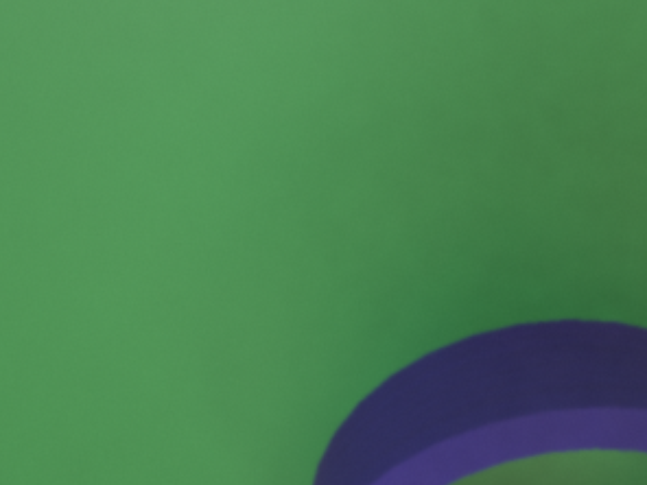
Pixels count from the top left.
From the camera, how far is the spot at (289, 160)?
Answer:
approximately 129mm
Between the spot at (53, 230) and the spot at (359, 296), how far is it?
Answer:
approximately 49mm
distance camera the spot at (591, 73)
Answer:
approximately 121mm
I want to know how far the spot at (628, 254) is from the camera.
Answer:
approximately 132mm
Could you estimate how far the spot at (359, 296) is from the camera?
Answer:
approximately 138mm
